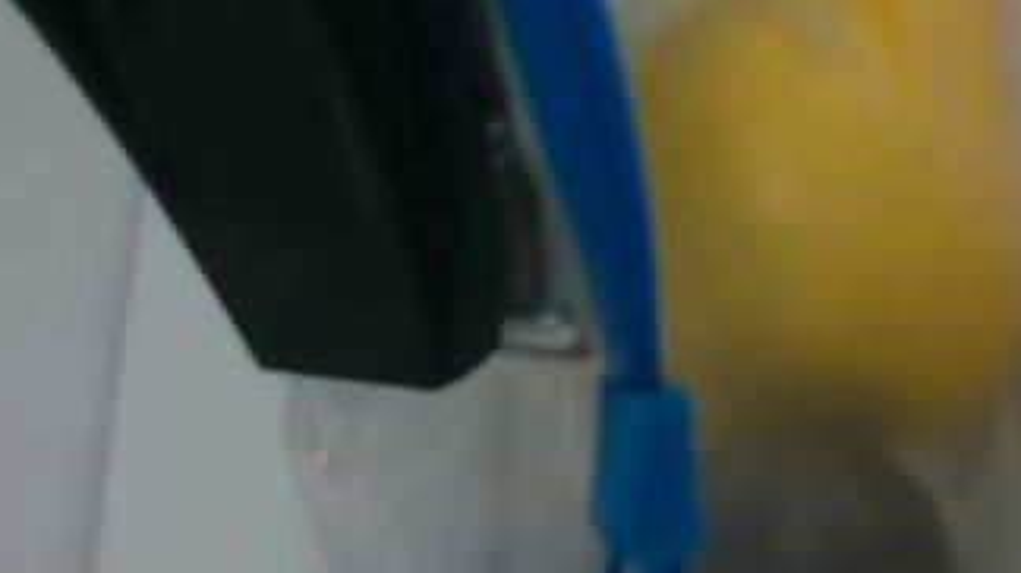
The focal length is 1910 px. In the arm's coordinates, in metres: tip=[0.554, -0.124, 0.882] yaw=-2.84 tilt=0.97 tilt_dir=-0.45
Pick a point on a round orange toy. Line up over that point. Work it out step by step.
Round orange toy: pixel (839, 190)
Going straight down, the gripper lands at: (600, 524)
Offset right in the image ≈ -0.039 m, after correcting for the viewing angle (in raw pixels, the point is right of the landing spot)
Offset up in the image ≈ 0.032 m
Image right, in the arm's axes = (cos(yaw), sin(yaw)) = (cos(-2.84), sin(-2.84)) = (-0.955, -0.297)
Image up, in the arm's axes = (-sin(yaw), cos(yaw)) = (0.297, -0.955)
Move = offset right × image right + offset up × image up = -0.039 × (-0.955, -0.297) + 0.032 × (0.297, -0.955) = (0.047, -0.019) m
Target = tip + move = (0.554, -0.124) + (0.047, -0.019) = (0.601, -0.143) m
Length of the move = √(0.047² + (-0.019)²) = 0.051 m
Lined up to begin with (within 0.02 m)? 0.051 ≥ 0.02, so no
